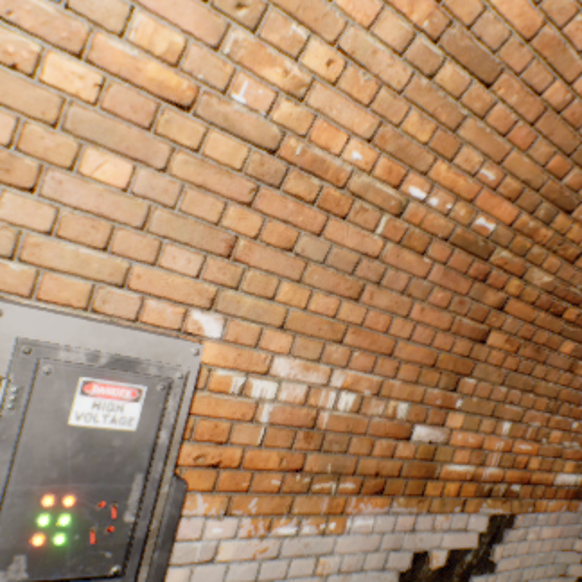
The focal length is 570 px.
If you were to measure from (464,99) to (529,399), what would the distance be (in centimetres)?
195

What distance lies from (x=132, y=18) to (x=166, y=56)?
0.12 m

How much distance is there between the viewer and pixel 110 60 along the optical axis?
1559 millimetres

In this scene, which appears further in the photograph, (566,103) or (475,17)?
(566,103)

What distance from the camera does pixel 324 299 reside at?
2234mm

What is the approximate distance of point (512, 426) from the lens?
3.24m

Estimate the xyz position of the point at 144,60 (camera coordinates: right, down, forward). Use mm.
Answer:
(-385, -609, 1594)

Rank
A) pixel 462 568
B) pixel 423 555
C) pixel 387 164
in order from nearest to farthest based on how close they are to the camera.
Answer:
pixel 387 164, pixel 423 555, pixel 462 568

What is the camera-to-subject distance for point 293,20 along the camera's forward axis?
1.70 metres

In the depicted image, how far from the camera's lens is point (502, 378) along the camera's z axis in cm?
307

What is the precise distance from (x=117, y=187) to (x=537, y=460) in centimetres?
304

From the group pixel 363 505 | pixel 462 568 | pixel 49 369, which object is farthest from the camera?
pixel 462 568

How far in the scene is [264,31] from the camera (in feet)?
5.52

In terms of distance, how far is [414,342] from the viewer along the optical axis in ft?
8.50

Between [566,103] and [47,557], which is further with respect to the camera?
[566,103]

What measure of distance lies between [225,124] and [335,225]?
570mm

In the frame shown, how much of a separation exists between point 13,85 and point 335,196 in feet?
3.43

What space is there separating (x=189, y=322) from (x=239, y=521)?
841 millimetres

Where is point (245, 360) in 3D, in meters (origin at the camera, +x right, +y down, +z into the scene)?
(-0.16, 0.26, 2.10)

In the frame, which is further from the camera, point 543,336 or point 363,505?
point 543,336

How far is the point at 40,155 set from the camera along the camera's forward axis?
5.17ft

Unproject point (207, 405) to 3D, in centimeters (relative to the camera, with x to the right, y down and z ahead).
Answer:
(-29, 41, 204)

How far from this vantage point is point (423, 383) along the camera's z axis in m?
2.70
